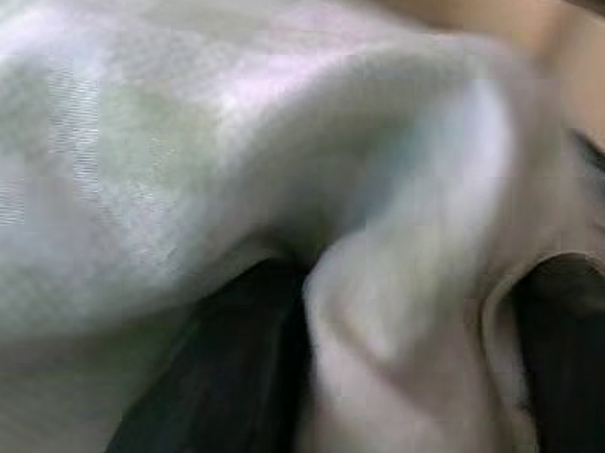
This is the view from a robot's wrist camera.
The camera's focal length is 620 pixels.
Prompt: Could you tell me how far apart pixel column 425, row 314 and pixel column 435, row 406 really are?
Response: About 11 millimetres

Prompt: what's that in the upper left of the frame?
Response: It's light-coloured fabric with a faint green pattern.

Prompt: Depth to pixel column 57, row 199, please.
Response: About 69 millimetres

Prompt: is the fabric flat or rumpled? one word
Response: Rumpled

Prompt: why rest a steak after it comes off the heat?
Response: Resting lets the juices settle back into the meat so fewer run out when you cut it.

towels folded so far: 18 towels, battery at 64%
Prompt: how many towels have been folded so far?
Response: 18 towels

Prompt: i need the depth for the cloth at column 381, row 340
Response: About 71 millimetres

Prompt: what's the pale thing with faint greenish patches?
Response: a piece of cloth

